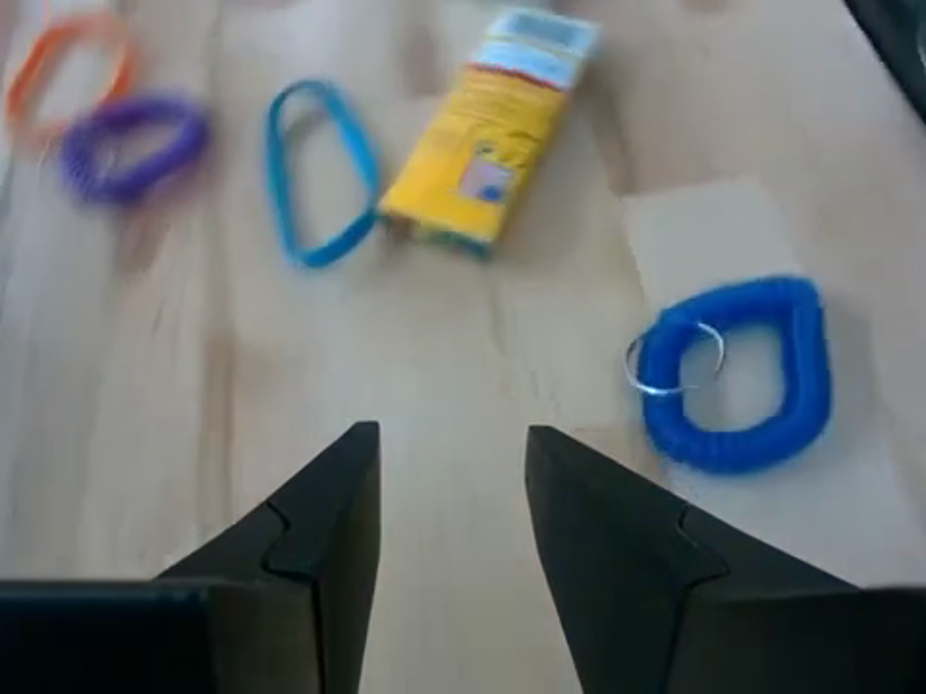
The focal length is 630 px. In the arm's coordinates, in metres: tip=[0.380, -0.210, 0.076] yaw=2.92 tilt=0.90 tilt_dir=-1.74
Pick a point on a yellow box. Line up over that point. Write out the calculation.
Yellow box: at (490, 132)
Going straight down, the gripper lands at: (450, 542)
Offset right in the picture: about 0.018 m
Offset up in the picture: about 0.117 m
Picture right, in the arm's axes = (cos(yaw), sin(yaw)) = (cos(2.92), sin(2.92)) = (-0.976, 0.220)
Picture up, in the arm's axes = (-sin(yaw), cos(yaw)) = (-0.220, -0.976)
Move = offset right * picture right + offset up * picture up = 0.018 * (-0.976, 0.220) + 0.117 * (-0.220, -0.976) = (-0.043, -0.110) m
New position = tip + move = (0.380, -0.210) + (-0.043, -0.110) = (0.337, -0.320) m
Length of the move = sqrt((-0.043)^2 + (-0.110)^2) = 0.118 m
Lined up already (within 0.02 m)? 0.118 >= 0.02, so no
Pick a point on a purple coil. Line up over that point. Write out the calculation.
Purple coil: at (134, 149)
Going straight down, the gripper lands at: (450, 542)
Offset right in the picture: about -0.108 m
Offset up in the picture: about 0.141 m
Picture right, in the arm's axes = (cos(yaw), sin(yaw)) = (cos(2.92), sin(2.92)) = (-0.976, 0.220)
Picture up, in the arm's axes = (-sin(yaw), cos(yaw)) = (-0.220, -0.976)
Move = offset right * picture right + offset up * picture up = -0.108 * (-0.976, 0.220) + 0.141 * (-0.220, -0.976) = (0.074, -0.161) m
New position = tip + move = (0.380, -0.210) + (0.074, -0.161) = (0.454, -0.371) m
Length of the move = sqrt(0.074^2 + (-0.161)^2) = 0.177 m
Lined up already (within 0.02 m)? 0.177 >= 0.02, so no
